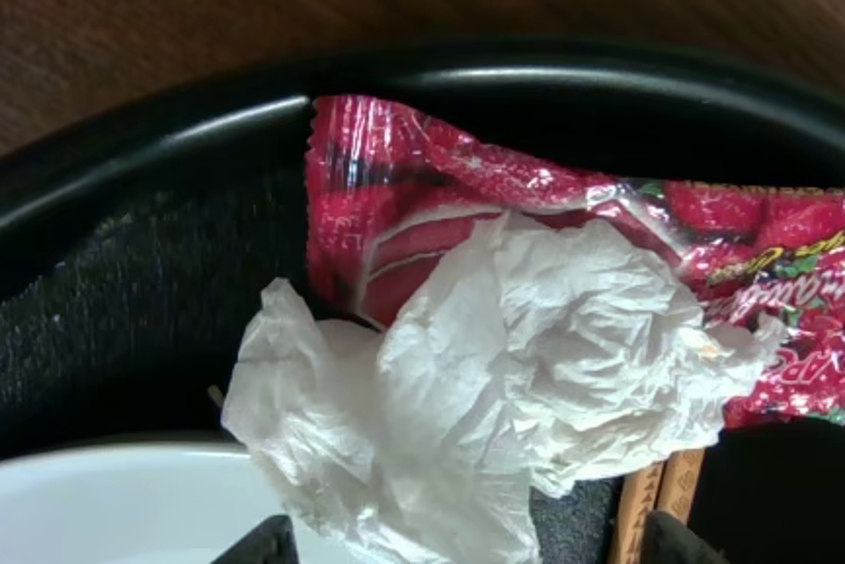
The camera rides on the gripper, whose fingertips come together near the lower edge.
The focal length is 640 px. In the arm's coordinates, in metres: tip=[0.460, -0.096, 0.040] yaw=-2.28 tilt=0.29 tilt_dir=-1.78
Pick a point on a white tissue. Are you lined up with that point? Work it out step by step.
White tissue: at (547, 373)
Spot straight below the gripper: (467, 547)
Error right in the picture ≈ 0.019 m
Error up in the picture ≈ 0.019 m
Picture right, in the arm's axes = (cos(yaw), sin(yaw)) = (cos(-2.28), sin(-2.28)) = (-0.651, -0.759)
Picture up, in the arm's axes = (-sin(yaw), cos(yaw)) = (0.759, -0.651)
Move = error right · picture right + error up · picture up = 0.019 · (-0.651, -0.759) + 0.019 · (0.759, -0.651) = (0.002, -0.027) m
Goal = tip + move = (0.460, -0.096) + (0.002, -0.027) = (0.462, -0.123) m
Length of the move = √(0.002² + (-0.027)²) = 0.027 m
Lined up (within 0.02 m)? 0.027 ≥ 0.02, so no
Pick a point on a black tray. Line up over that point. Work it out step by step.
Black tray: at (53, 291)
Spot straight below the gripper: (467, 547)
Error right in the picture ≈ -0.064 m
Error up in the picture ≈ 0.032 m
Picture right, in the arm's axes = (cos(yaw), sin(yaw)) = (cos(-2.28), sin(-2.28)) = (-0.651, -0.759)
Picture up, in the arm's axes = (-sin(yaw), cos(yaw)) = (0.759, -0.651)
Move = error right · picture right + error up · picture up = -0.064 · (-0.651, -0.759) + 0.032 · (0.759, -0.651) = (0.066, 0.028) m
Goal = tip + move = (0.460, -0.096) + (0.066, 0.028) = (0.526, -0.068) m
Length of the move = √(0.066² + 0.028²) = 0.072 m
Lined up already (within 0.02 m)? 0.072 ≥ 0.02, so no
